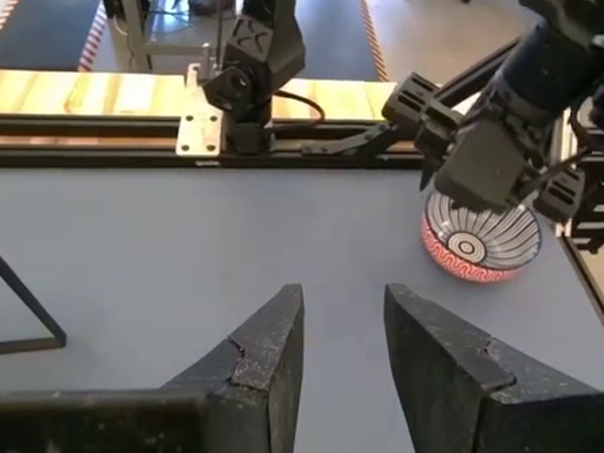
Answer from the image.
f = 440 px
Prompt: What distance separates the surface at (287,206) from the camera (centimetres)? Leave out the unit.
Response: 48.2

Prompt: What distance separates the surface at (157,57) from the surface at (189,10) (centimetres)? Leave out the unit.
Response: 45.8

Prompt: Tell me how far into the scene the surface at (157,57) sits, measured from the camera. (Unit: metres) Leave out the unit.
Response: 2.216

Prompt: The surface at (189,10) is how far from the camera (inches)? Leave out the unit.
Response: 97.3

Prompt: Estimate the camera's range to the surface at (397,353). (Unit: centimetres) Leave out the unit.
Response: 9.3

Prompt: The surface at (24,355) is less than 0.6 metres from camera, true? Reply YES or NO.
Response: YES

